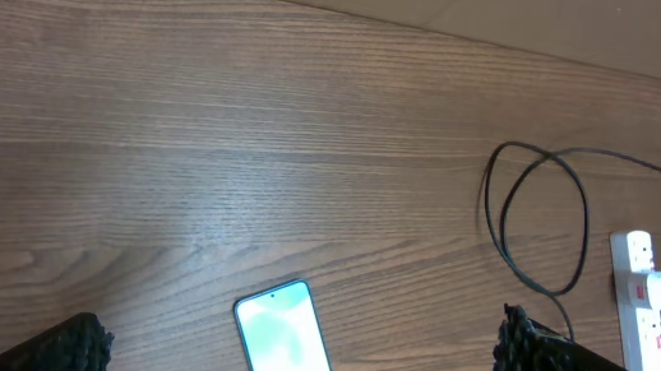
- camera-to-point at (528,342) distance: 0.087 metres
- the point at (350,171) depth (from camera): 0.452 metres
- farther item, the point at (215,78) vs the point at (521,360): the point at (215,78)
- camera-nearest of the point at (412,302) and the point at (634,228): the point at (412,302)
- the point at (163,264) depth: 0.357 metres
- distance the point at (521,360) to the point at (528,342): 0.006 metres
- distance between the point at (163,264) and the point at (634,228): 0.692 metres
